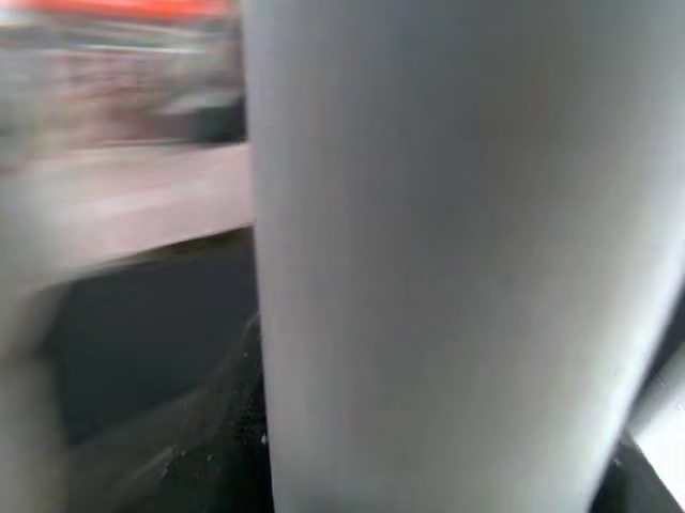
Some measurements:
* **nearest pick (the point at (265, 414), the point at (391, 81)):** the point at (391, 81)
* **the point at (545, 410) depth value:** 57 mm
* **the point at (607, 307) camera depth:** 52 mm
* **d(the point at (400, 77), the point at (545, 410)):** 46 mm
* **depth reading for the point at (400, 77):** 43 mm
